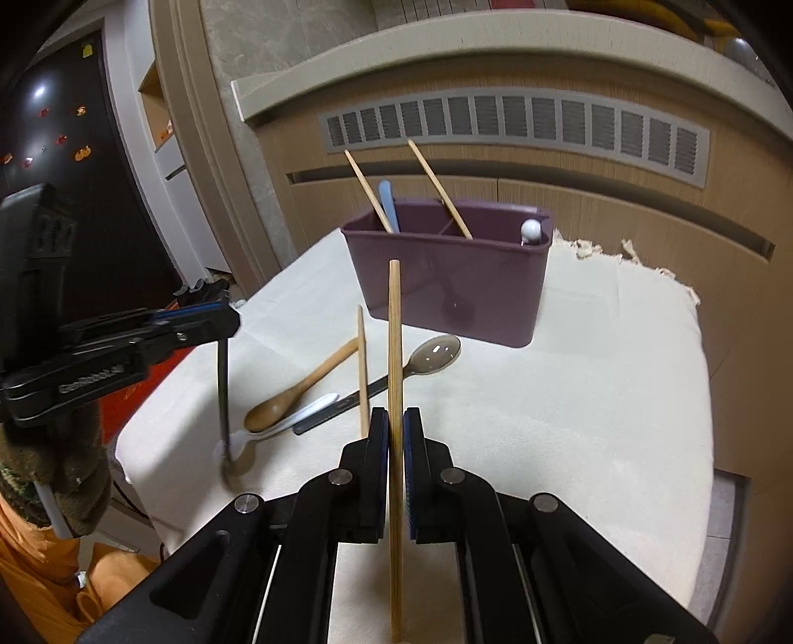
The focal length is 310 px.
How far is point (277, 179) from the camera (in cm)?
58.4
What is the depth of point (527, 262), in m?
0.205
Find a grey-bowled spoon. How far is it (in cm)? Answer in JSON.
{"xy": [431, 354], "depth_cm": 27.0}
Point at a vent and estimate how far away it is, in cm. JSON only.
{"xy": [515, 124], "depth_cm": 29.0}
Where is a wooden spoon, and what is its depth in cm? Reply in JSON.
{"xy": [302, 391], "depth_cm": 27.3}
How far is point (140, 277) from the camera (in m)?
1.387
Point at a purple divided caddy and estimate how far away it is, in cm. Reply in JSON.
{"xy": [456, 287], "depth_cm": 25.2}
